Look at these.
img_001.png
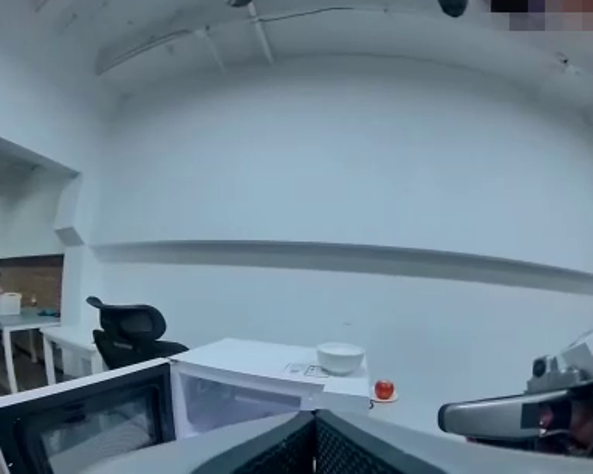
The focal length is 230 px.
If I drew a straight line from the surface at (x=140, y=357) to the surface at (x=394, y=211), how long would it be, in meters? About 1.49 meters
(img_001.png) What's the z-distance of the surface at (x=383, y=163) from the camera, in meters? About 1.49 meters
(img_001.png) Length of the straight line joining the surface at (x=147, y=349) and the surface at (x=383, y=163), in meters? About 1.60 meters
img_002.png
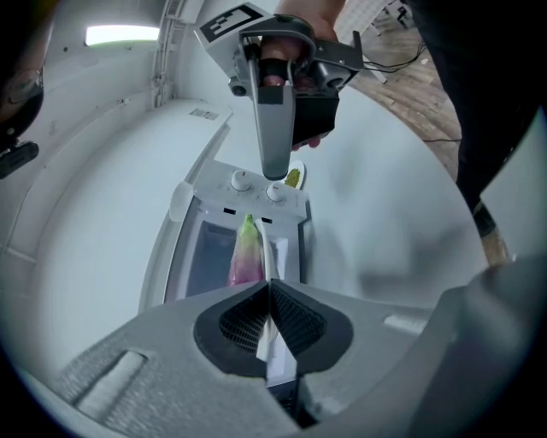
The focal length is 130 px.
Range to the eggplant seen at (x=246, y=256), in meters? About 0.14 meters
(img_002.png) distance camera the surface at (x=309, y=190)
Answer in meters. About 0.33 meters
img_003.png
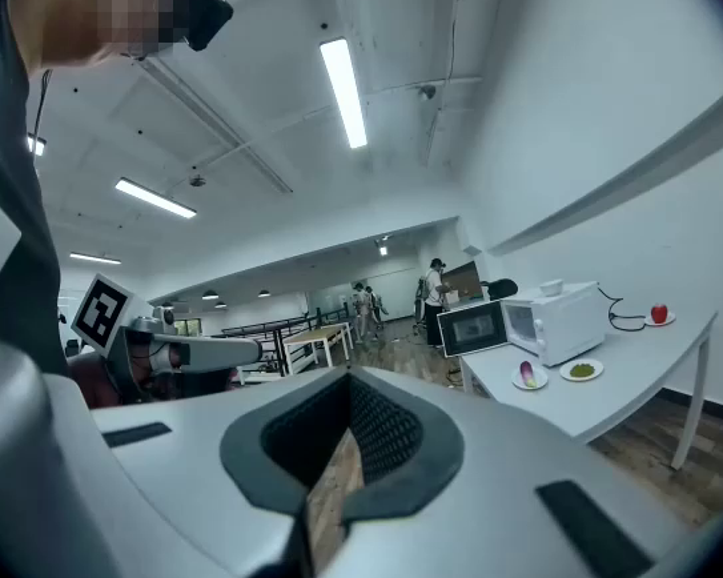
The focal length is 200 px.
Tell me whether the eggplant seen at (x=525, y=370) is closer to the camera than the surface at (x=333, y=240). Yes
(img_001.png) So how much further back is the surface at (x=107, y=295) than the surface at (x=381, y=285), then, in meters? About 0.46 meters
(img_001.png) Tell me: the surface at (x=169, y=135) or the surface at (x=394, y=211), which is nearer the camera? The surface at (x=394, y=211)
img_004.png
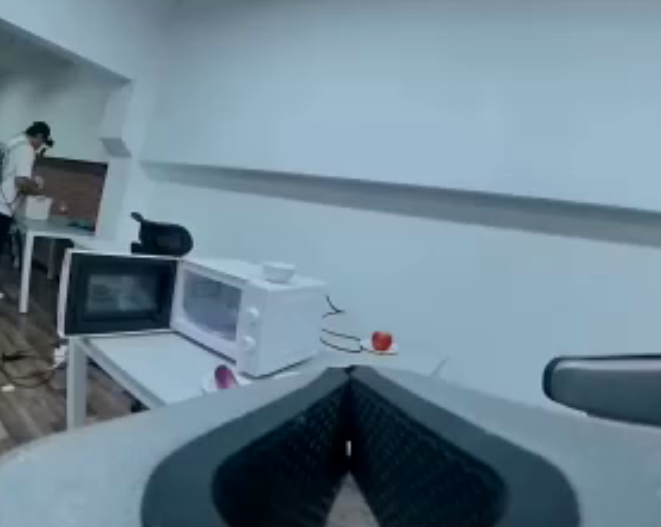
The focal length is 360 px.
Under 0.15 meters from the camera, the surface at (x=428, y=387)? Yes
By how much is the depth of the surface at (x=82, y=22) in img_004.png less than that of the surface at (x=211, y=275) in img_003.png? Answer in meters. 1.33 meters
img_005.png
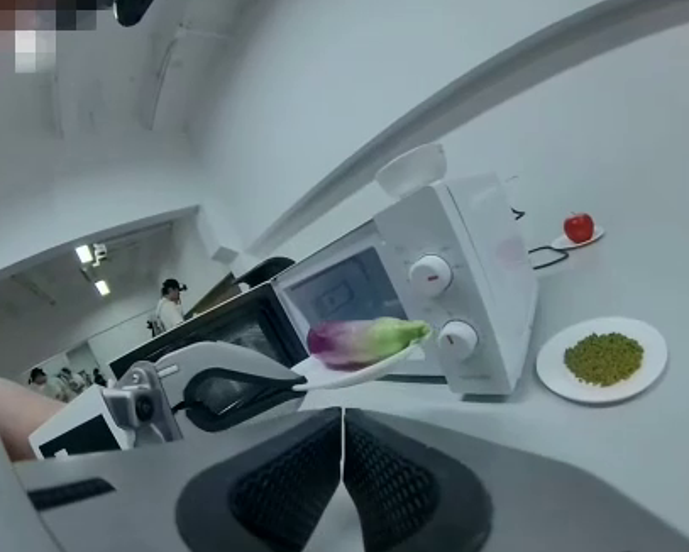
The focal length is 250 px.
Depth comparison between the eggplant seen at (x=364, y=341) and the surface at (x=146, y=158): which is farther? The surface at (x=146, y=158)
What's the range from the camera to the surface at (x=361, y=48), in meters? About 1.11 meters
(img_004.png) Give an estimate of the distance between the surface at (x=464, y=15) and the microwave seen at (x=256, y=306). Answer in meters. About 1.86 meters
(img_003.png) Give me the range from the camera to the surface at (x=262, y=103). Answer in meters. About 1.51 meters
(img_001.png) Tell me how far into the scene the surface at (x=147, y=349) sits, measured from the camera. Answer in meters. About 0.73 meters
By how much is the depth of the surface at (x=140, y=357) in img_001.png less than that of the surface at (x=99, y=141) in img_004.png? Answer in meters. 2.45 meters
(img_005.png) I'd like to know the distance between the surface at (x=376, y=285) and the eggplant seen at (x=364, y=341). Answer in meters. About 0.26 meters
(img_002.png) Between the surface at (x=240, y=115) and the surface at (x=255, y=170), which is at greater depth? The surface at (x=240, y=115)
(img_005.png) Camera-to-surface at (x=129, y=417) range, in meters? About 0.12 meters
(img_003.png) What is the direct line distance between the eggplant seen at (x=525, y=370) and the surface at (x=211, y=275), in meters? About 4.62 meters
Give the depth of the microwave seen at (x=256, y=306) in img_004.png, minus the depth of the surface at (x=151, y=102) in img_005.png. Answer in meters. -1.01 meters
